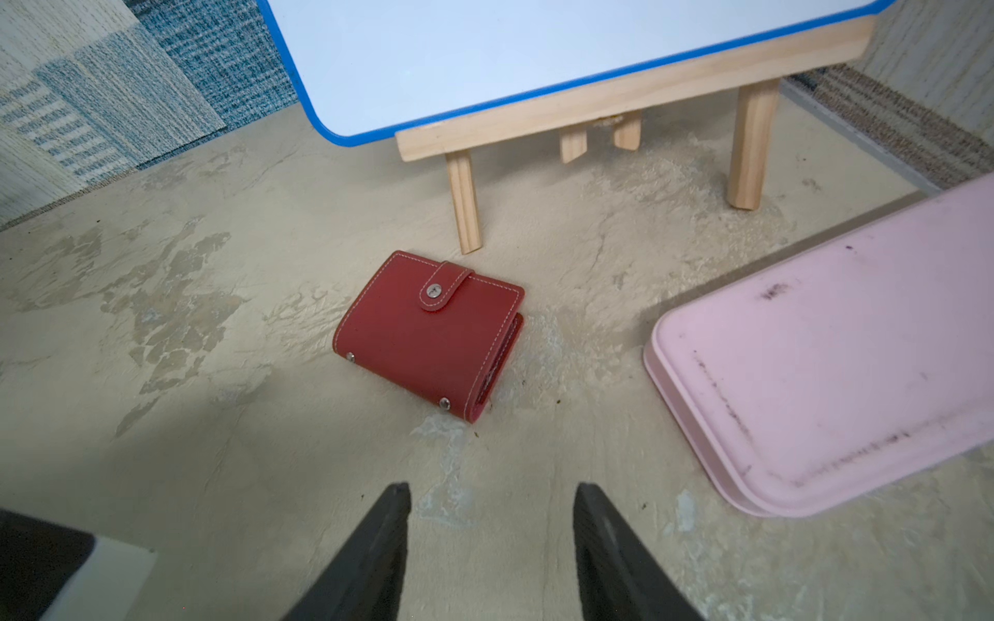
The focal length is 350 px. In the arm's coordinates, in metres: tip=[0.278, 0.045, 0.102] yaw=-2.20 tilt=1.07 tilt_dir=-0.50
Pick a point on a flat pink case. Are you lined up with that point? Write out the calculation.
Flat pink case: pixel (839, 350)
Spot straight below the gripper: (534, 529)
Gap right in the picture ~ 0.138 m
Gap up in the picture ~ 0.060 m
Picture right, in the arm's axes = (cos(yaw), sin(yaw)) = (cos(-2.20), sin(-2.20)) = (-0.589, -0.808)
Picture up, in the arm's axes = (-sin(yaw), cos(yaw)) = (0.808, -0.589)
Move = gap right * picture right + gap up * picture up = 0.138 * (-0.589, -0.808) + 0.060 * (0.808, -0.589) = (-0.033, -0.147) m
Target = tip + move = (0.278, 0.045) + (-0.033, -0.147) = (0.245, -0.102) m
Length of the move = sqrt((-0.033)**2 + (-0.147)**2) = 0.151 m
Lined up (within 0.02 m)? 0.151 >= 0.02, so no
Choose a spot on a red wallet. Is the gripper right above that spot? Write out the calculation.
Red wallet: pixel (430, 333)
Spot straight below the gripper: (534, 529)
Gap right in the picture ~ -0.054 m
Gap up in the picture ~ 0.094 m
Picture right, in the arm's axes = (cos(yaw), sin(yaw)) = (cos(-2.20), sin(-2.20)) = (-0.589, -0.808)
Picture up, in the arm's axes = (-sin(yaw), cos(yaw)) = (0.808, -0.589)
Move = gap right * picture right + gap up * picture up = -0.054 * (-0.589, -0.808) + 0.094 * (0.808, -0.589) = (0.108, -0.012) m
Target = tip + move = (0.278, 0.045) + (0.108, -0.012) = (0.386, 0.033) m
Length of the move = sqrt(0.108**2 + (-0.012)**2) = 0.109 m
Lined up (within 0.02 m)? 0.109 >= 0.02, so no
